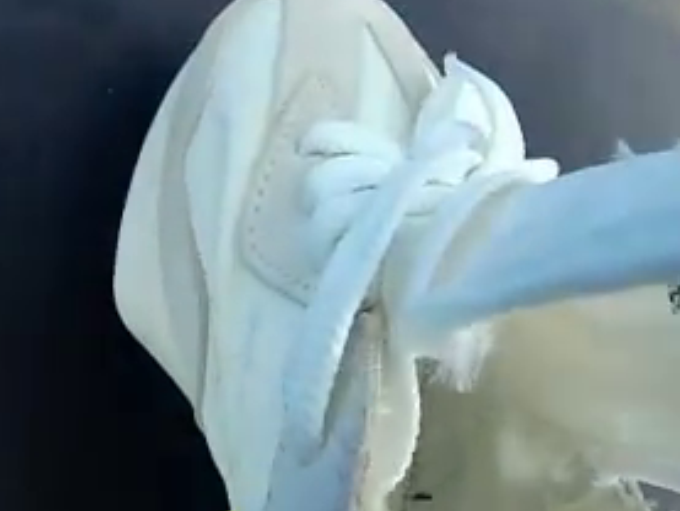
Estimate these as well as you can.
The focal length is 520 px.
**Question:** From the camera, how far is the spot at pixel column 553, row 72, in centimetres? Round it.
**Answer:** Depth: 30 cm.

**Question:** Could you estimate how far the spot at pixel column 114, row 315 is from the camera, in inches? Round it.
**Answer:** 6 in, roughly.

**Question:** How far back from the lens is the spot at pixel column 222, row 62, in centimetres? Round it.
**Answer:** 11 cm from the camera.

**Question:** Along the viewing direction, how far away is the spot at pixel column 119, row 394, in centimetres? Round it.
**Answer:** Maybe 15 cm.

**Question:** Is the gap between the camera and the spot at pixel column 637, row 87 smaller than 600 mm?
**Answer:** yes

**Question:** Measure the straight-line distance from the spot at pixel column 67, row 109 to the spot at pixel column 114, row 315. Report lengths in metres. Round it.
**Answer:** ~0.08 m

